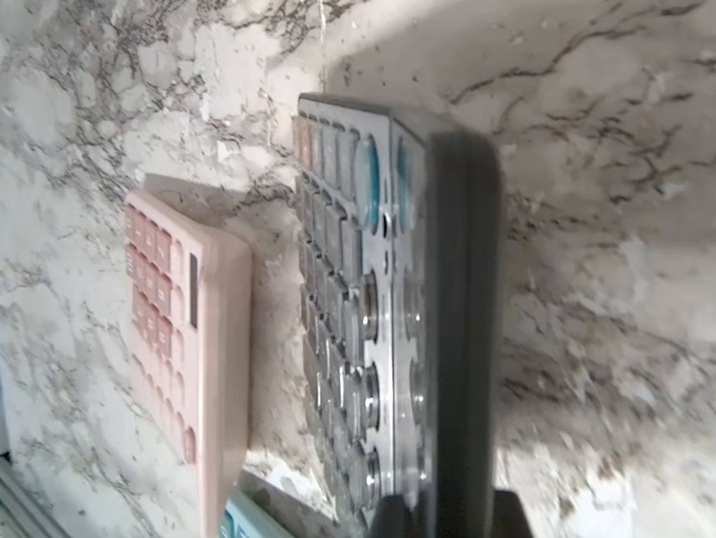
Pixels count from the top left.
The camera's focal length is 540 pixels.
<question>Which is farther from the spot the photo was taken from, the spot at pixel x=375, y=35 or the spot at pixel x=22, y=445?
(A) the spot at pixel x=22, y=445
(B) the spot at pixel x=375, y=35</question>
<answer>(A)</answer>
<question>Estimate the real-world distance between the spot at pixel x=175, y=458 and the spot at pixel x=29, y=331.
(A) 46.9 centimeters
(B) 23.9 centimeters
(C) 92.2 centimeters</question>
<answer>(B)</answer>
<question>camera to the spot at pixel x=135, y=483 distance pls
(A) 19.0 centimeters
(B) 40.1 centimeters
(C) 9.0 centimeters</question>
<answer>(B)</answer>
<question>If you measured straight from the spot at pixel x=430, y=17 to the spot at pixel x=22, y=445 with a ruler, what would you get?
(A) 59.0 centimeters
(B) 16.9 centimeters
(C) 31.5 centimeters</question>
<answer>(A)</answer>
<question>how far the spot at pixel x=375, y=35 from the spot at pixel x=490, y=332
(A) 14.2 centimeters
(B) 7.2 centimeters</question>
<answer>(A)</answer>
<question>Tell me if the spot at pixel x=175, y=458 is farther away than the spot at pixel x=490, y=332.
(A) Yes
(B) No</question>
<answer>(A)</answer>
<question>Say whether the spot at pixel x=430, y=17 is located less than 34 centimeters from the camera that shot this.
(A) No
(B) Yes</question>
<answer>(B)</answer>
